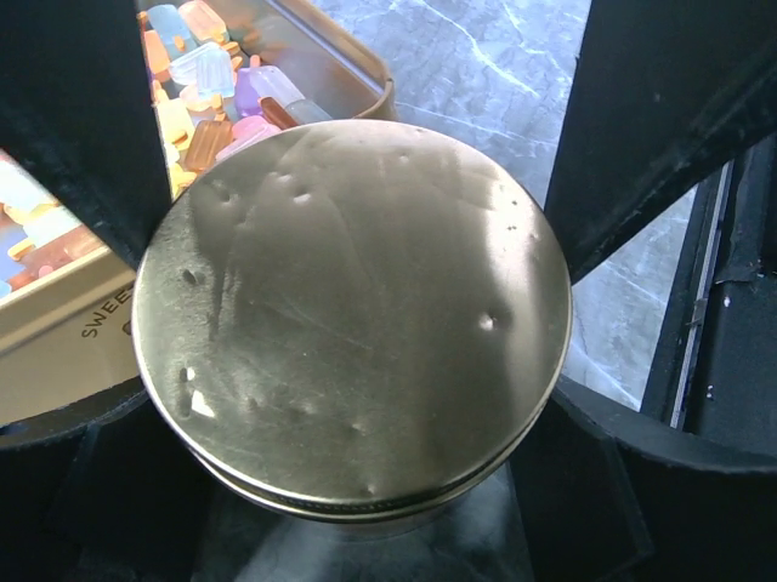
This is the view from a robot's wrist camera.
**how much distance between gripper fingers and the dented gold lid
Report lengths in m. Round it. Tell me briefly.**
roughly 0.07 metres

